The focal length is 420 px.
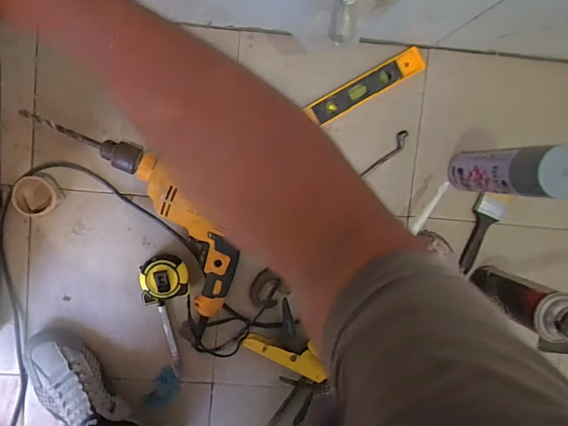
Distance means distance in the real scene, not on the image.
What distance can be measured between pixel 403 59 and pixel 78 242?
577 mm

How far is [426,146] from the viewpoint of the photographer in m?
0.68

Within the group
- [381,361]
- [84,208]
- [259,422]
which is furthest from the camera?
[259,422]

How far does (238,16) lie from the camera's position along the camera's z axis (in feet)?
1.94

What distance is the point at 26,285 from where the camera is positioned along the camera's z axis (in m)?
0.62

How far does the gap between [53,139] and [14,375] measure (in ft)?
1.24

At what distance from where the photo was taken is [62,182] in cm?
61.0

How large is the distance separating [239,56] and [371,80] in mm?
207

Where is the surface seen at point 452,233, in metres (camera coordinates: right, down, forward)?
(0.278, 0.033, 0.708)

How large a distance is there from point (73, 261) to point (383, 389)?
0.57 m

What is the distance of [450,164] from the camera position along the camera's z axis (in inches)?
26.49

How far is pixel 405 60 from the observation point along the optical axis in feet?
2.15

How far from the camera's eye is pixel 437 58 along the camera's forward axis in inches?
26.69

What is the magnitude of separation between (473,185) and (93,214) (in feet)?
1.88

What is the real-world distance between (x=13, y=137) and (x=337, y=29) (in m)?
0.50

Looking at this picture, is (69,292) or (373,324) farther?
(69,292)

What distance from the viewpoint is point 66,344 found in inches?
23.97

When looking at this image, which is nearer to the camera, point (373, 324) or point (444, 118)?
point (373, 324)

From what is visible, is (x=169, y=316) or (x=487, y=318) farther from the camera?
(x=169, y=316)

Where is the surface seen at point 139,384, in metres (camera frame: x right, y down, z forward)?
(-0.232, 0.273, 0.651)

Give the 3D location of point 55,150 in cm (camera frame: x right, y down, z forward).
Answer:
(-33.9, -9.3, 59.9)

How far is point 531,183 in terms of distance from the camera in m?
0.53

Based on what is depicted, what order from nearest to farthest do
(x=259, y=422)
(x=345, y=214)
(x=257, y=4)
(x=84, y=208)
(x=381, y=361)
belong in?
(x=381, y=361) → (x=345, y=214) → (x=257, y=4) → (x=84, y=208) → (x=259, y=422)
